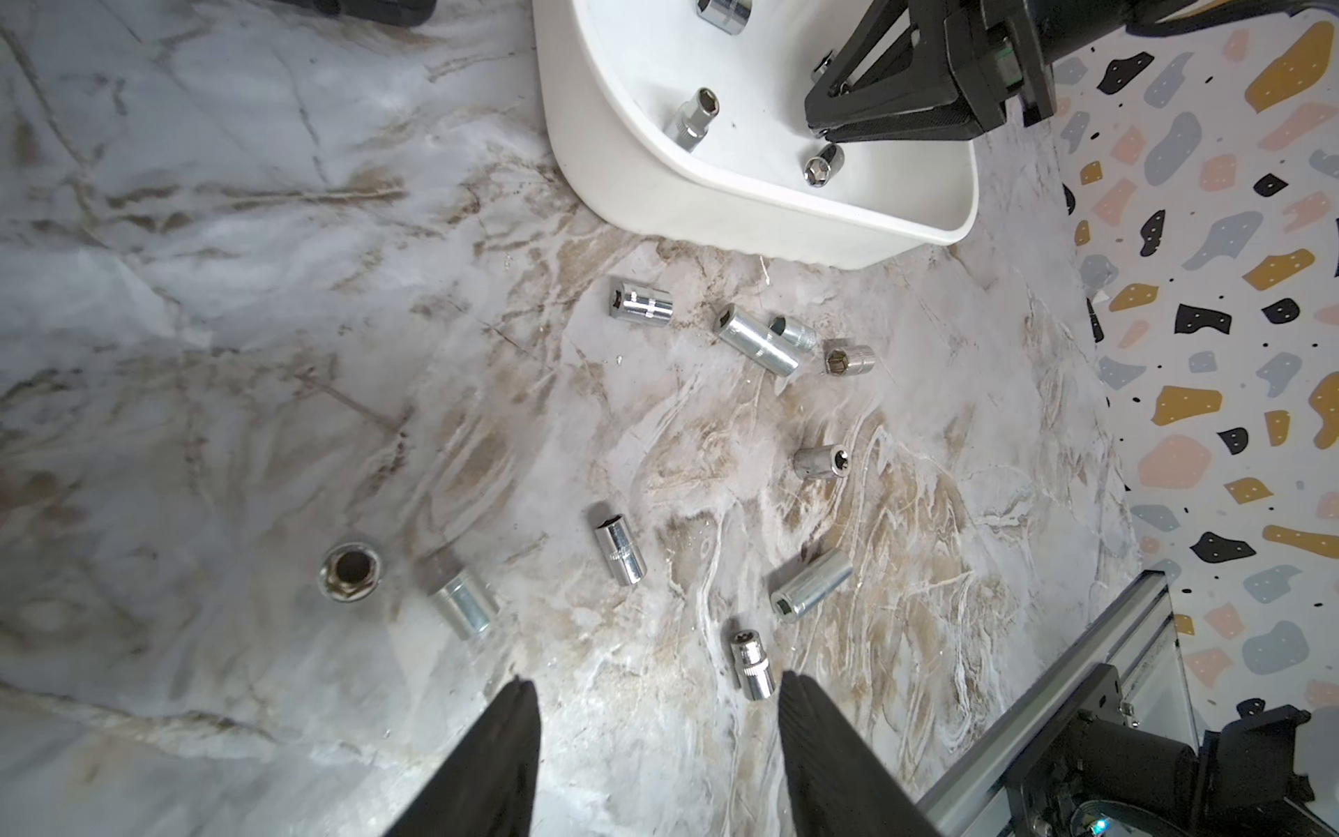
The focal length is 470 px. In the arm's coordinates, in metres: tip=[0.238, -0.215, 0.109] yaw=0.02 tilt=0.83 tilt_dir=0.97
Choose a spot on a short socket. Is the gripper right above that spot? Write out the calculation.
Short socket: at (820, 463)
Spot straight below the gripper: (523, 620)
Gap right in the image ≈ 0.144 m
Gap up in the image ≈ 0.061 m
Image right, in the arm's axes = (cos(yaw), sin(yaw)) = (cos(0.02), sin(0.02)) = (1.000, 0.020)
Image up, in the arm's axes = (-sin(yaw), cos(yaw)) = (-0.020, 1.000)
Move = gap right · image right + gap up · image up = 0.144 · (1.000, 0.020) + 0.061 · (-0.020, 1.000) = (0.143, 0.064) m
Goal = tip + move = (0.238, -0.215) + (0.143, 0.064) = (0.381, -0.151) m
Distance to move = √(0.143² + 0.064²) = 0.157 m
Lined up (within 0.02 m)? 0.157 ≥ 0.02, so no
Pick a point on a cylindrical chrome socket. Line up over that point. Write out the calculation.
Cylindrical chrome socket: at (825, 573)
Spot straight below the gripper: (523, 620)
Gap right in the image ≈ 0.149 m
Gap up in the image ≈ 0.009 m
Image right, in the arm's axes = (cos(yaw), sin(yaw)) = (cos(0.02), sin(0.02)) = (1.000, 0.020)
Image up, in the arm's axes = (-sin(yaw), cos(yaw)) = (-0.020, 1.000)
Move = gap right · image right + gap up · image up = 0.149 · (1.000, 0.020) + 0.009 · (-0.020, 1.000) = (0.149, 0.012) m
Goal = tip + move = (0.238, -0.215) + (0.149, 0.012) = (0.387, -0.203) m
Distance to move = √(0.149² + 0.012²) = 0.149 m
Lined up to begin with (within 0.02 m)? 0.149 ≥ 0.02, so no
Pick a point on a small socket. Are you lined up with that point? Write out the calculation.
Small socket: at (853, 358)
Spot straight below the gripper: (523, 620)
Gap right in the image ≈ 0.179 m
Gap up in the image ≈ 0.121 m
Image right, in the arm's axes = (cos(yaw), sin(yaw)) = (cos(0.02), sin(0.02)) = (1.000, 0.020)
Image up, in the arm's axes = (-sin(yaw), cos(yaw)) = (-0.020, 1.000)
Move = gap right · image right + gap up · image up = 0.179 · (1.000, 0.020) + 0.121 · (-0.020, 1.000) = (0.177, 0.125) m
Goal = tip + move = (0.238, -0.215) + (0.177, 0.125) = (0.415, -0.090) m
Distance to move = √(0.177² + 0.125²) = 0.217 m
Lined up (within 0.02 m)? 0.217 ≥ 0.02, so no
